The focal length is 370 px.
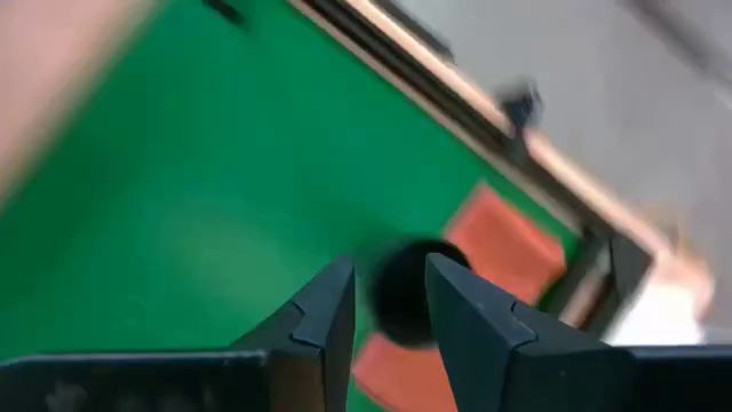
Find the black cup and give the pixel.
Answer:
[403,300]

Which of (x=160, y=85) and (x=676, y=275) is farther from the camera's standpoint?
(x=676, y=275)

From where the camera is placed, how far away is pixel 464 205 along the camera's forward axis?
1.280 feet

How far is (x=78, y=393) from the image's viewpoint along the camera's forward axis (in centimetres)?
3.5

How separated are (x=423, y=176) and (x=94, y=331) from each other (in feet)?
1.109

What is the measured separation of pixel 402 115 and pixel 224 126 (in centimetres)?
17.3

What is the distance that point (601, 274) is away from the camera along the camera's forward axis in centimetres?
39.8

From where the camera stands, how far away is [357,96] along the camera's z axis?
370 mm

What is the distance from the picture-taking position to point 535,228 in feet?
1.331

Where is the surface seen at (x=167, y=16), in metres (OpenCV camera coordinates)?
(-0.181, -0.174, 0.338)

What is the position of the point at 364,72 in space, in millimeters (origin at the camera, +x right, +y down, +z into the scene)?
(-1, -133, 371)

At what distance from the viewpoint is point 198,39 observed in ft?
1.125

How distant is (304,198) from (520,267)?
0.783 ft

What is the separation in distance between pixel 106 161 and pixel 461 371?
36.3 centimetres

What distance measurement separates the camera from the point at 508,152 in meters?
0.380

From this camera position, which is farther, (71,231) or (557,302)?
(557,302)

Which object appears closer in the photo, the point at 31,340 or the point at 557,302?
the point at 31,340

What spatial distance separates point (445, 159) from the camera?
0.387 metres
